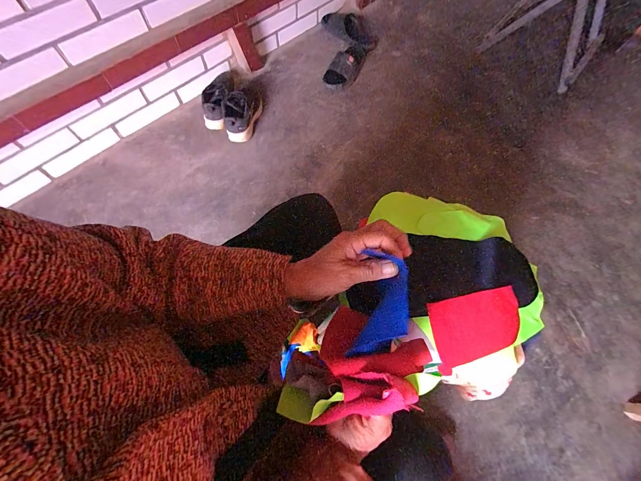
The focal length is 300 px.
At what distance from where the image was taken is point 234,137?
41.03 inches

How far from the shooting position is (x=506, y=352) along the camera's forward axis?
1.388ft

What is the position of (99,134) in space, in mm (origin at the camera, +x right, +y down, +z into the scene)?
(-720, -346, 961)

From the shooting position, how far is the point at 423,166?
1.085 meters

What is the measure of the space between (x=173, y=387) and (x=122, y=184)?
977 mm

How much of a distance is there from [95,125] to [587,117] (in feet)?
5.998

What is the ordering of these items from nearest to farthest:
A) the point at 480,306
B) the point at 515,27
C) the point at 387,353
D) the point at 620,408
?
the point at 387,353 < the point at 480,306 < the point at 620,408 < the point at 515,27

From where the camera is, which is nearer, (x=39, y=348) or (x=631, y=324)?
(x=39, y=348)

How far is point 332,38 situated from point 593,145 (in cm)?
114.2

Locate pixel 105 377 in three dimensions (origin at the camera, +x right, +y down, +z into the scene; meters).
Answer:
(-0.136, 0.086, 0.186)

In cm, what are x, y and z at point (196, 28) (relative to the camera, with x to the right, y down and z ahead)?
(-39.6, -67.7, 94.1)

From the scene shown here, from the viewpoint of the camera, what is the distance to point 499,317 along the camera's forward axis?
0.434 meters

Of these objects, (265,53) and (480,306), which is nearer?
(480,306)

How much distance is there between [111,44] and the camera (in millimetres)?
844

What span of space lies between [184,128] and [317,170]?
0.508 m

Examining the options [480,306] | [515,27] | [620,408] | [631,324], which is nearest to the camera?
[480,306]

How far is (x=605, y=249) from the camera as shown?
99.8 cm

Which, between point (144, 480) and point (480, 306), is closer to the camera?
point (144, 480)

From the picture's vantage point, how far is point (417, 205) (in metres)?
0.508

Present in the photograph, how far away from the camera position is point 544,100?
1.238 m

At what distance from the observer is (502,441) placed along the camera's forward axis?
2.494ft

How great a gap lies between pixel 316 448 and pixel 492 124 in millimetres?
1313

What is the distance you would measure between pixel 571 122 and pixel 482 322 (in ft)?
4.059
